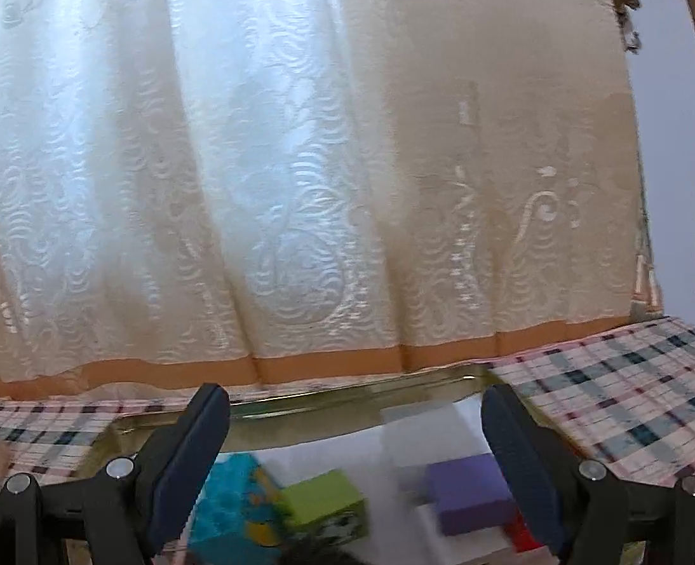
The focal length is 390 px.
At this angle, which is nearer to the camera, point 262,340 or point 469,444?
point 469,444

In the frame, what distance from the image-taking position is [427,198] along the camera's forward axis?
0.351 m

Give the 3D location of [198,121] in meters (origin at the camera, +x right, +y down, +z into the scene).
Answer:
(-0.137, -0.147, 0.318)

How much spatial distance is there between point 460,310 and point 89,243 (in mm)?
408

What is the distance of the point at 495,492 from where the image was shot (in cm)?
16.1

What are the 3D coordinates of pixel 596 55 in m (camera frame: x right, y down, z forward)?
(0.266, -0.244, 0.303)

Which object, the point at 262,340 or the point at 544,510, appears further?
the point at 262,340

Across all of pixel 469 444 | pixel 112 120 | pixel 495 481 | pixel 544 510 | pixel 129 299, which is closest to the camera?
pixel 544 510

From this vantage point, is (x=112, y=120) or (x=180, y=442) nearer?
(x=180, y=442)

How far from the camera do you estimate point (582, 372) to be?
1.084 feet

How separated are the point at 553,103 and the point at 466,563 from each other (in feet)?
1.259

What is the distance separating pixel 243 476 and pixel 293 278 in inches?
7.99

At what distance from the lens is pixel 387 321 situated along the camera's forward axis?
1.241ft

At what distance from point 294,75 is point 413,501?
335 mm

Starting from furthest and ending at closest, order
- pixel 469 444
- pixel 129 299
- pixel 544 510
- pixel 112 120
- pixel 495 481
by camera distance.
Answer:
pixel 129 299
pixel 112 120
pixel 469 444
pixel 495 481
pixel 544 510

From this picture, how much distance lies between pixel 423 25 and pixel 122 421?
0.420 m

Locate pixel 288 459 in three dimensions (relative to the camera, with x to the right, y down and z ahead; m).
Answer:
(-0.043, 0.128, 0.261)

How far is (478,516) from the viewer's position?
157mm

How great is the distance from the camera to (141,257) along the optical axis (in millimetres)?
342

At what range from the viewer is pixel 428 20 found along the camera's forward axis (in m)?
0.298

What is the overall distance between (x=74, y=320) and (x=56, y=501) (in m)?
0.403

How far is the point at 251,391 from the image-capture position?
1.250 ft

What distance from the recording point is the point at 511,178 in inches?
13.38
